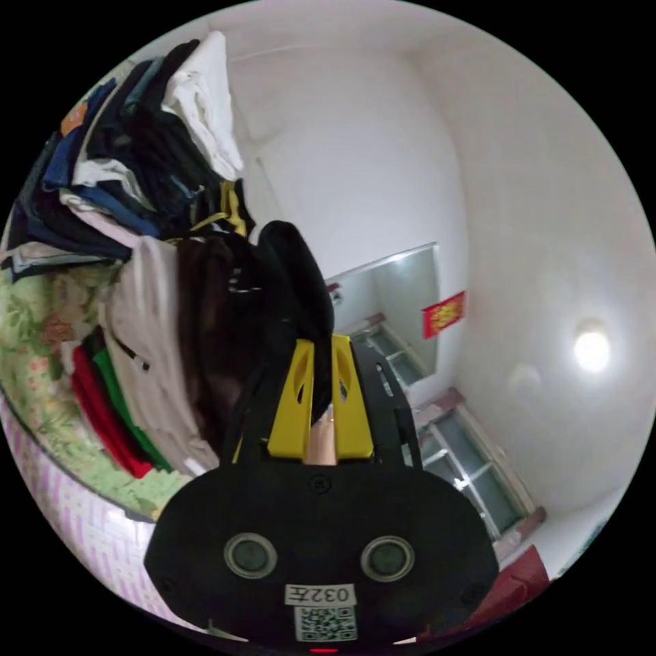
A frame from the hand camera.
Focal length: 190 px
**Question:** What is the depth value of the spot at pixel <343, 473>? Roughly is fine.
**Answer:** Roughly 5 centimeters

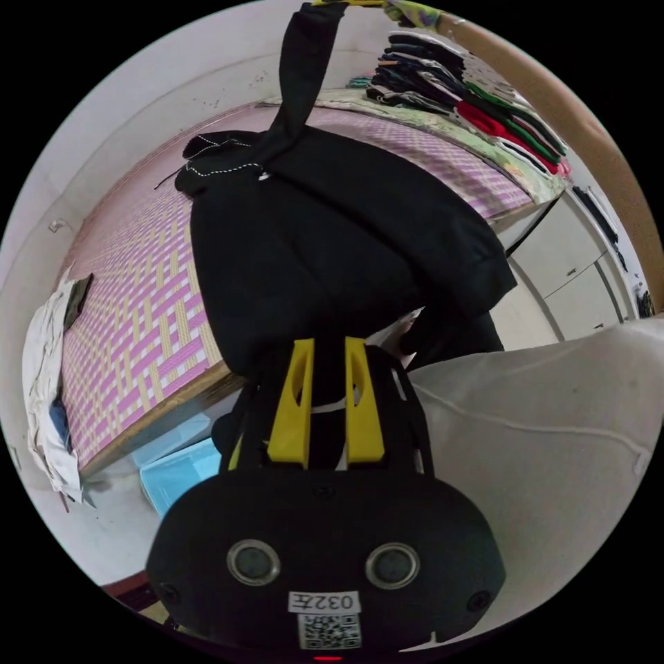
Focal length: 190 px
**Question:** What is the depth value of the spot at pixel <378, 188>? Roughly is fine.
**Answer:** Roughly 18 centimeters

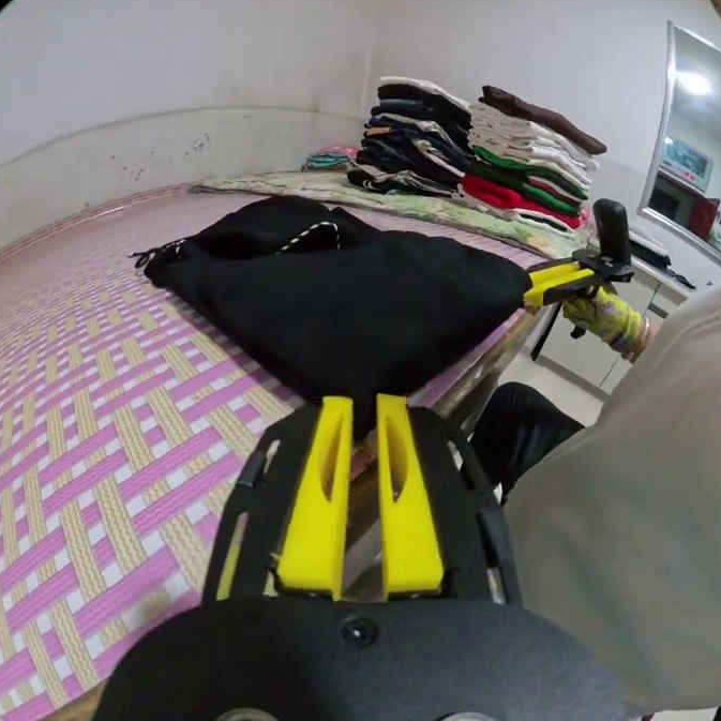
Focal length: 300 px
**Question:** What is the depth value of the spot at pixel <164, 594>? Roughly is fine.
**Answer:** Roughly 9 centimeters

